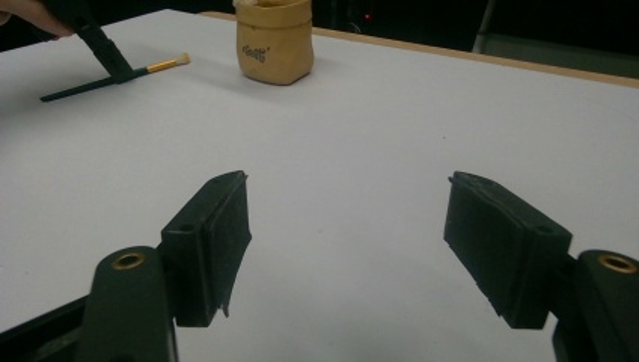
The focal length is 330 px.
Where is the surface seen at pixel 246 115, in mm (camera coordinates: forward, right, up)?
(302, -67, 60)

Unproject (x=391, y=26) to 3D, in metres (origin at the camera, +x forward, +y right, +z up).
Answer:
(1.730, 0.382, 0.818)

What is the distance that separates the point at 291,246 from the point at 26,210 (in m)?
0.178

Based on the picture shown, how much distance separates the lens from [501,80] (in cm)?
34.9

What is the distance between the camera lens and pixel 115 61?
345 mm

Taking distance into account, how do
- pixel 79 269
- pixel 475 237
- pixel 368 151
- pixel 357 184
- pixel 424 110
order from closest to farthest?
pixel 475 237 → pixel 79 269 → pixel 357 184 → pixel 368 151 → pixel 424 110

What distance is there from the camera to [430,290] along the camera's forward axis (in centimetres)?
16.2

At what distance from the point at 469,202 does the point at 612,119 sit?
29.2 cm

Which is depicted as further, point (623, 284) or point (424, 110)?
point (424, 110)

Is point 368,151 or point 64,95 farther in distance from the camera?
point 64,95

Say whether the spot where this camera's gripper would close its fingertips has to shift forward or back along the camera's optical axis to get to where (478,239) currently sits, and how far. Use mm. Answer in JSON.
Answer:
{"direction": "back", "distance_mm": 27}

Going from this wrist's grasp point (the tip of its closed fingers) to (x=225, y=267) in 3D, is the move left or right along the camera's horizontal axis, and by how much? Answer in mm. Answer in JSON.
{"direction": "left", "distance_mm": 32}

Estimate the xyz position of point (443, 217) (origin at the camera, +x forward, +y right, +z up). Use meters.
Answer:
(0.197, 0.075, -0.022)

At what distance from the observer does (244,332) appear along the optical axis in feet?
0.486

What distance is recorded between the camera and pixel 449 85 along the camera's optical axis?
34.3 cm

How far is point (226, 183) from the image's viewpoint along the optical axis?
0.089 meters

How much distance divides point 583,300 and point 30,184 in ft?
1.008

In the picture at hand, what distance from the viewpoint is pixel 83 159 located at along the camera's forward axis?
254mm

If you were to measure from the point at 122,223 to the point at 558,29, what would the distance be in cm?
170.7

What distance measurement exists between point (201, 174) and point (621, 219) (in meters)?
0.269

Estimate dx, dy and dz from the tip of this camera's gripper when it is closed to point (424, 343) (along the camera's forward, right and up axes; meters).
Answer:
(0.030, 0.037, -0.064)

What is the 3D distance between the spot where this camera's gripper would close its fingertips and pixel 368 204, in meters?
0.100

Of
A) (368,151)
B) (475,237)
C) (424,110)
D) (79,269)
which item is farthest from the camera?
(424,110)

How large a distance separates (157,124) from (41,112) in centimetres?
12.8

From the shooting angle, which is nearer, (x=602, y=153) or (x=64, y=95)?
(x=602, y=153)

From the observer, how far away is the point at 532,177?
225 mm

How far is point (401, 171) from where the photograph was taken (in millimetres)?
234
